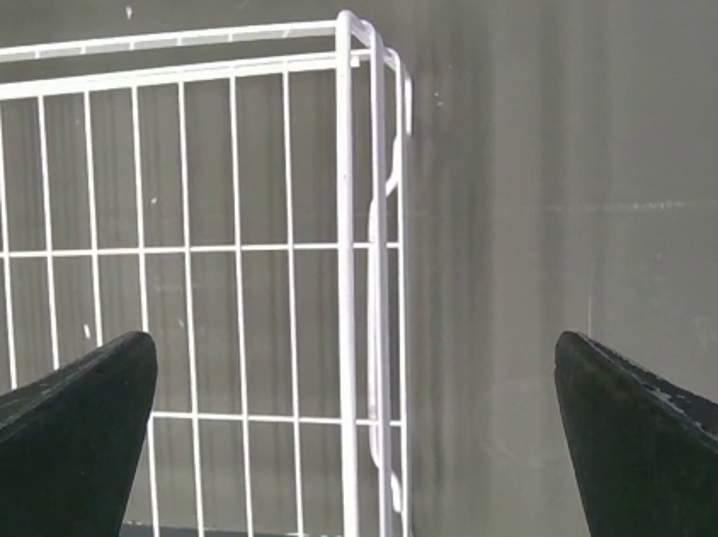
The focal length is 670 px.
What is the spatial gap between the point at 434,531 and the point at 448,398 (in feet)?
0.246

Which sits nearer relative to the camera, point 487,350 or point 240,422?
point 487,350

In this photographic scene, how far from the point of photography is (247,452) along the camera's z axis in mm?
380

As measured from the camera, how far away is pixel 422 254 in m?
0.350

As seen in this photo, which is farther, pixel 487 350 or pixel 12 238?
pixel 12 238

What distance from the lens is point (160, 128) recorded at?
1.232 feet

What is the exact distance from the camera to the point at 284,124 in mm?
359

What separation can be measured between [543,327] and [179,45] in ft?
0.810

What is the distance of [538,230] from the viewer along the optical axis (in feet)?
1.103

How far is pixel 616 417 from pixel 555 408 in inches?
9.49

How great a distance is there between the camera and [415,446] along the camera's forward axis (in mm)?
362

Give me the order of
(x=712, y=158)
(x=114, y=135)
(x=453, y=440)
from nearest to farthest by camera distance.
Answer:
(x=712, y=158), (x=453, y=440), (x=114, y=135)

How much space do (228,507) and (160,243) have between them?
0.516 ft

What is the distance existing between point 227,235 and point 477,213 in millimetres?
138

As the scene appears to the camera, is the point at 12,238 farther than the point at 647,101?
Yes

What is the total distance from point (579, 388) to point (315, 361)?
0.814 ft

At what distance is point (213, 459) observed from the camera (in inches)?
15.27

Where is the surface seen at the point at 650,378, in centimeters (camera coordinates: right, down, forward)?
(5.1, 1.9, 11.5)

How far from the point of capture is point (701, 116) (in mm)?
314

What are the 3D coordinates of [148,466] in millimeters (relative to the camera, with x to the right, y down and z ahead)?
(-124, 117, 397)

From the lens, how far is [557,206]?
0.333 m

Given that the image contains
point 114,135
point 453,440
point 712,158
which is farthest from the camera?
point 114,135

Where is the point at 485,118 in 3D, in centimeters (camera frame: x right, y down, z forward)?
(6.4, -7.6, 33.6)
